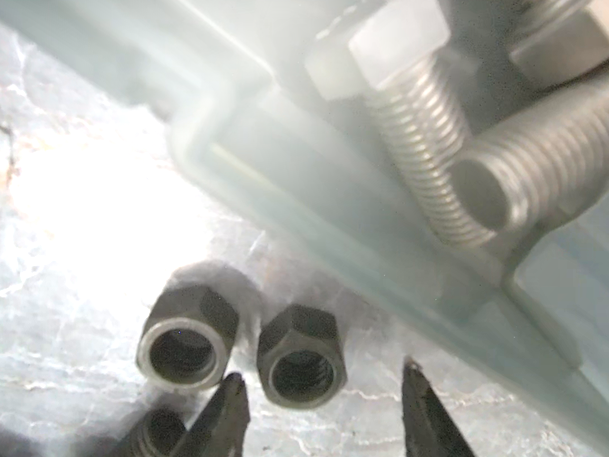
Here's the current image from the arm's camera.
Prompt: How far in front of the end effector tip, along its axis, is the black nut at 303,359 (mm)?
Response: Around 7 mm

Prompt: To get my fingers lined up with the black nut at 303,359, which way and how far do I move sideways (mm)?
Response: Left 8 mm

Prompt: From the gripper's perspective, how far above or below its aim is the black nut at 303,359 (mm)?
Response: Up 5 mm

